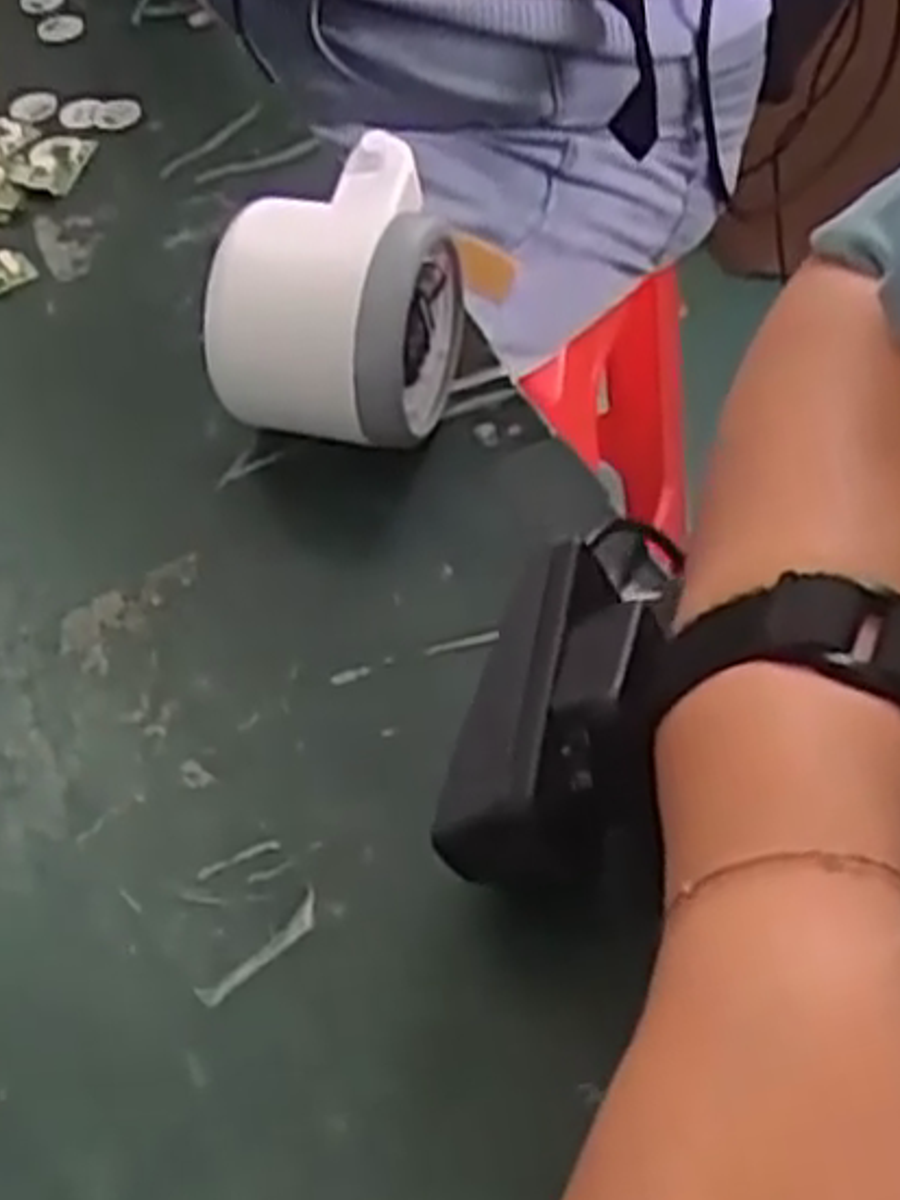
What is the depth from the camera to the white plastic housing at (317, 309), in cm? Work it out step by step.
Opposite edges: (375, 131), (375, 448)
Real size across the line of sight ≈ 8.6 cm
Size in pixels = 448 - 131 = 317 px
Focal length ≈ 1450 px
Depth = focal length · real size / size in pixels = 1450 · 8.6 / 317 = 39.3 cm
